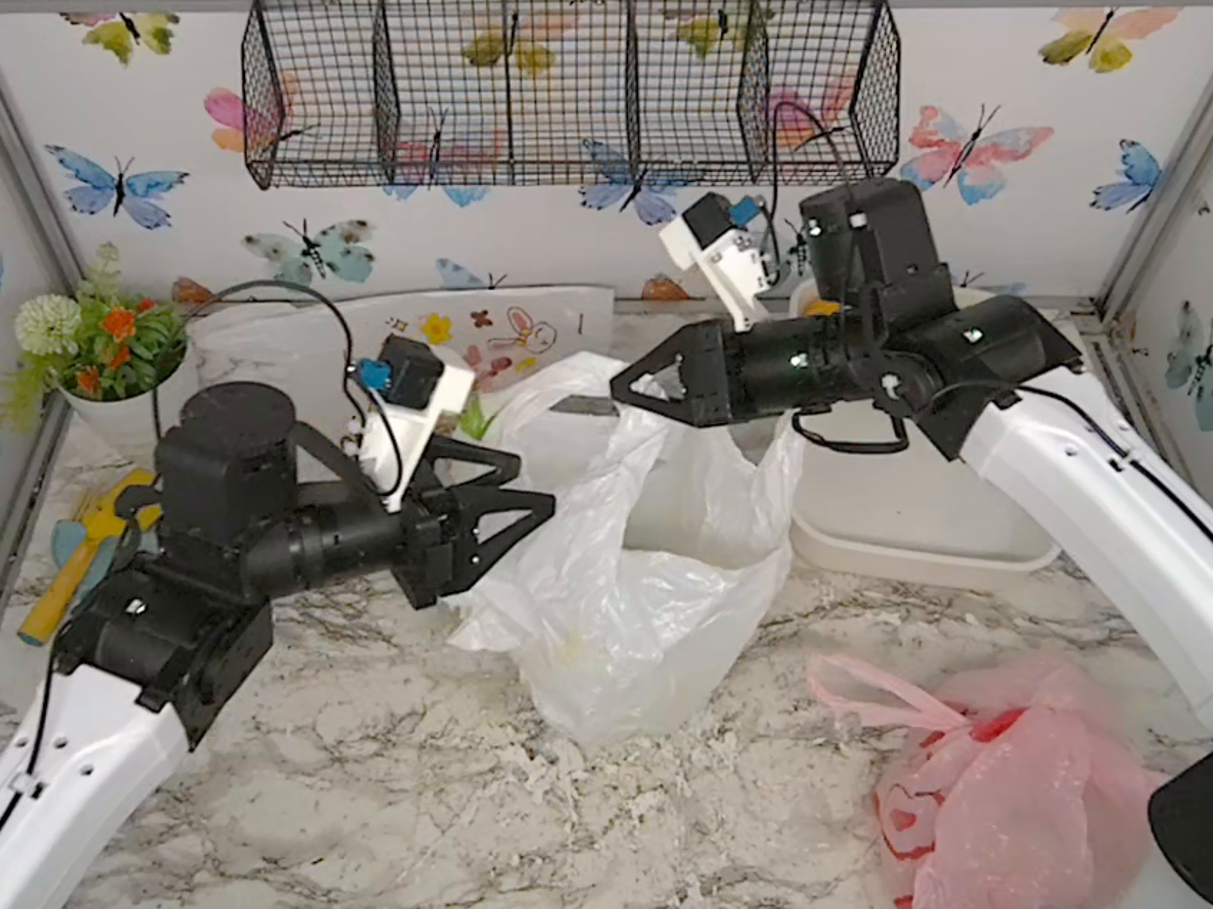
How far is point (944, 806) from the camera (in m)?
0.770
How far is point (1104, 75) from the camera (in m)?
1.046
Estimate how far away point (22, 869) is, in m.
0.444
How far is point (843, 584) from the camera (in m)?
1.011
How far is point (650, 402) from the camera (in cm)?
71.2
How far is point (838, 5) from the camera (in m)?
0.949
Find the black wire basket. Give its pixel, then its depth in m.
(393, 66), 0.998 m
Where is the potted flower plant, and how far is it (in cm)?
(113, 357), 99.1 cm
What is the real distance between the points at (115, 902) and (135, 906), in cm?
1.6
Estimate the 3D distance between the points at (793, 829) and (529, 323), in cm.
56.3
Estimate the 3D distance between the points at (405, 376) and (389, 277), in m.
0.699
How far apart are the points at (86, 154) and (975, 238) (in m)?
0.949
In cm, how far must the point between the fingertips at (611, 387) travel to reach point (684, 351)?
6.8
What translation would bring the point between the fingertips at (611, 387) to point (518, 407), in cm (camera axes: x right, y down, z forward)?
-6.5, 1.4, 2.7
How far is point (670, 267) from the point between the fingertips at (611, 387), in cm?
9.4
